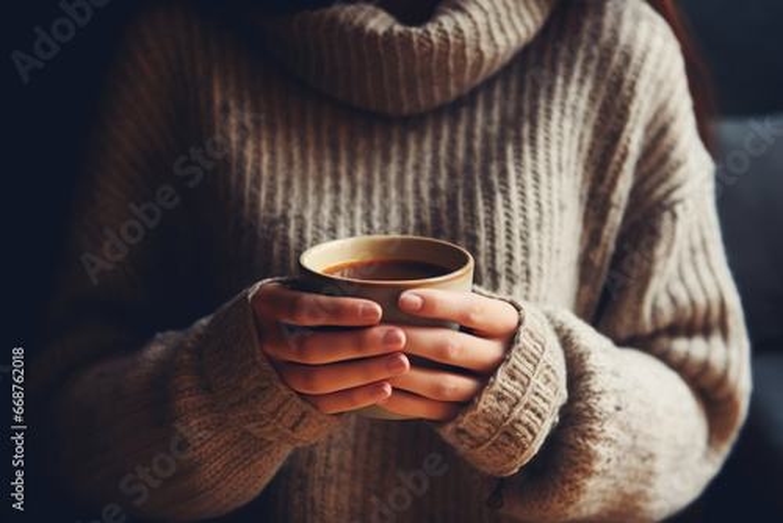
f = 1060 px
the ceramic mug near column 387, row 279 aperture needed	10cm.
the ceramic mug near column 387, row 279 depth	60cm.
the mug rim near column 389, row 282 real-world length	9cm.
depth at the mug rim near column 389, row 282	53cm.
